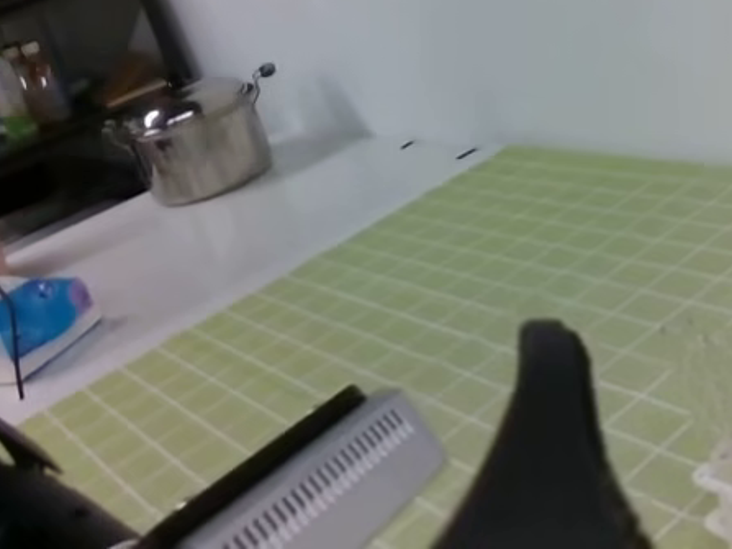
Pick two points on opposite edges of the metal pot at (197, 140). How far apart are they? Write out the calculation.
Real span ≈ 17.4 cm
Edge pixels: (185, 85), (219, 193)
Apparent span = √((219 − 185)² + (193 − 85)²) = 113 px
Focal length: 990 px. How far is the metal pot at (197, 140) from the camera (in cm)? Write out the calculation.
Distance from the camera = focal length × real span ÷ apparent span = 990 × 17.4 ÷ 113 = 152.4 cm
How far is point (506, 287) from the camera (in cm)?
89.9
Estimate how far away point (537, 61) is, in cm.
118.7
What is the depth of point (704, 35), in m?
0.979
